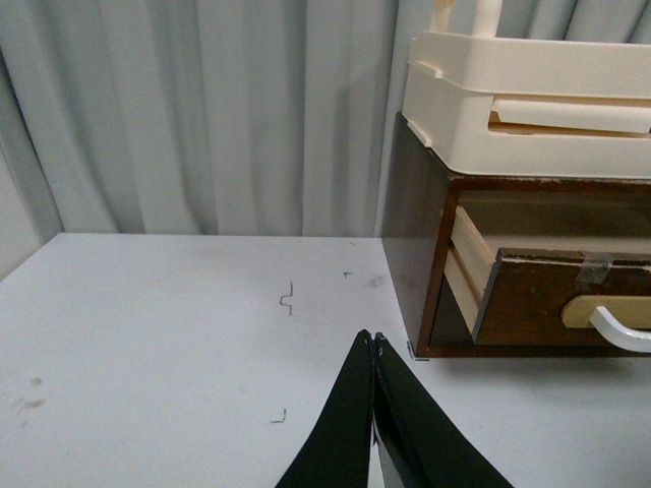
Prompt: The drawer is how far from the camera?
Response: 28.0 centimetres

